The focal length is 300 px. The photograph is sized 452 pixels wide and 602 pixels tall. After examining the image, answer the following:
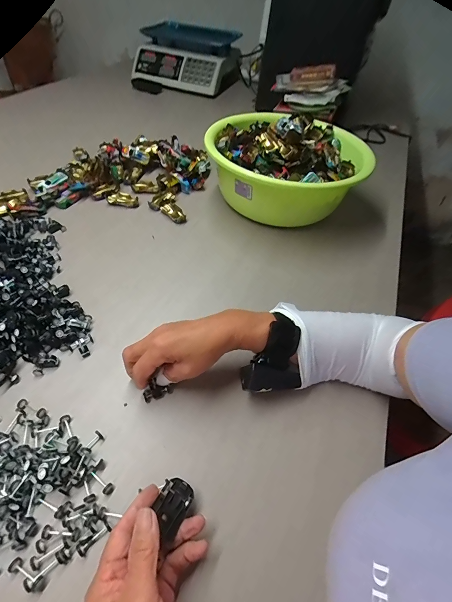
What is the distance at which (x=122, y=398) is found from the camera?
1.133 ft

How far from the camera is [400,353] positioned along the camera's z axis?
1.002ft

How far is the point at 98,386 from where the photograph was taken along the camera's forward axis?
352 millimetres

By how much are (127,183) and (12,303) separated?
0.386 meters

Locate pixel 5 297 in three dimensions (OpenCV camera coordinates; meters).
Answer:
(-0.289, -0.004, 0.378)

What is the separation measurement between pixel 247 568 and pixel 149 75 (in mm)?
1362

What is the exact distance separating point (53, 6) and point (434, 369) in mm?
2597

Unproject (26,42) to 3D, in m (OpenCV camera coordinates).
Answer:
(-1.180, -1.521, 1.767)

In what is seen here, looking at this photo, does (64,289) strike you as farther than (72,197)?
No

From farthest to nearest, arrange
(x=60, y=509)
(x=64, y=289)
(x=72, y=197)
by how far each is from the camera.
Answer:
(x=72, y=197) > (x=64, y=289) > (x=60, y=509)

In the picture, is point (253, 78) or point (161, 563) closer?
point (161, 563)

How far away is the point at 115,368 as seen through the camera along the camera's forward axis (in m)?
0.367

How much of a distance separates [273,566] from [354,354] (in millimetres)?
224

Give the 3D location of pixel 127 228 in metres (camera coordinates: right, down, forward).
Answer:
(-0.192, -0.139, 0.576)

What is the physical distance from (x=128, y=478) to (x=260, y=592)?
0.508 feet

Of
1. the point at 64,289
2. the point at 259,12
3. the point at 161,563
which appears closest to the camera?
the point at 161,563

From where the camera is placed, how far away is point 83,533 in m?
0.256

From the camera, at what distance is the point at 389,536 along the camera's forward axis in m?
0.197

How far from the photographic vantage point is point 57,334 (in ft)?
1.211

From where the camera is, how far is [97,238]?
0.558 meters

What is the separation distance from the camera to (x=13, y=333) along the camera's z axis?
0.359 m

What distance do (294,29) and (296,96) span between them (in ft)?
0.526

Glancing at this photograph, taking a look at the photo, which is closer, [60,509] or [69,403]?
[60,509]
